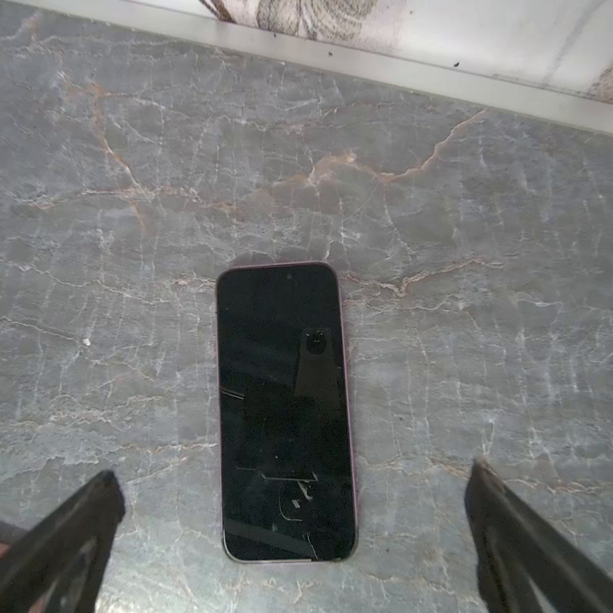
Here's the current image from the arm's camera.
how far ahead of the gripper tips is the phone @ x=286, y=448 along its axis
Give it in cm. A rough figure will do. 7 centimeters from the fingertips.
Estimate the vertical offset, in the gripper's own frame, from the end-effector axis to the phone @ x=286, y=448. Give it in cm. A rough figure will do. Shift 6 centimeters down.
